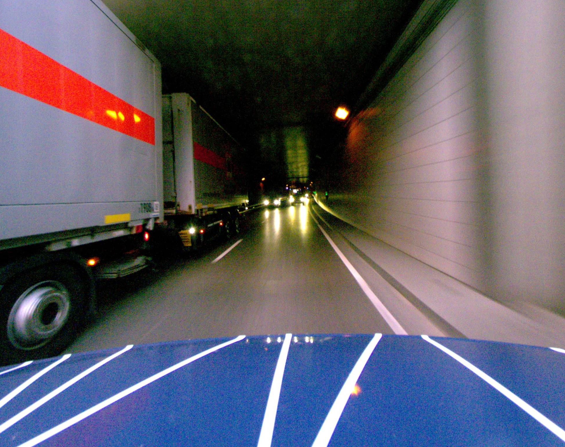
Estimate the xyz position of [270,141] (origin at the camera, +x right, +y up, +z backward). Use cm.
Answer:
(-64, 457, -1451)

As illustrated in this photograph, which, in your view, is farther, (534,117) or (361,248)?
(361,248)

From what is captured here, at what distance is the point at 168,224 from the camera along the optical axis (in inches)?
265

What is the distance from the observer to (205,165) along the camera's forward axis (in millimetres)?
7096

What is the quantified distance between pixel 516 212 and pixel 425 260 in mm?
2331

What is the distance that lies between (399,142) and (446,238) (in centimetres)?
233

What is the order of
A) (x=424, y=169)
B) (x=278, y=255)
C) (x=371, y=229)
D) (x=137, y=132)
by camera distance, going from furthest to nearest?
(x=371, y=229) > (x=278, y=255) > (x=424, y=169) > (x=137, y=132)

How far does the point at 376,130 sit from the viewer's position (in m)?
6.78

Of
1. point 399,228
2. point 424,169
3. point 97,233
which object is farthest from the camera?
point 399,228

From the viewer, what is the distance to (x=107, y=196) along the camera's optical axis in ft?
10.8

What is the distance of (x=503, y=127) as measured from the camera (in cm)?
268

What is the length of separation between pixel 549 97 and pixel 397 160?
3.52m

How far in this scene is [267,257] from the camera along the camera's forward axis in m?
7.35

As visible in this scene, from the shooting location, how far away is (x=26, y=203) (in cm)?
230

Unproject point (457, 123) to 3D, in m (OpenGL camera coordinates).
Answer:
(2.39, 1.36, -3.44)

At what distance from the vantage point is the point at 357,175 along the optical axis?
9.38m

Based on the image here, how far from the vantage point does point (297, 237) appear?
10437 mm

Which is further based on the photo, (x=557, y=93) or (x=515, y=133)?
(x=515, y=133)

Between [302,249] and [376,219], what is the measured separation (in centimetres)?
236

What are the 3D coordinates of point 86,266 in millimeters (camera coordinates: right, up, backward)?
(-2736, -586, -3836)

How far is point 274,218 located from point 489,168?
1663 centimetres

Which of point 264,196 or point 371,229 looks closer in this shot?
point 371,229

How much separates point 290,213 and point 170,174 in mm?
17405
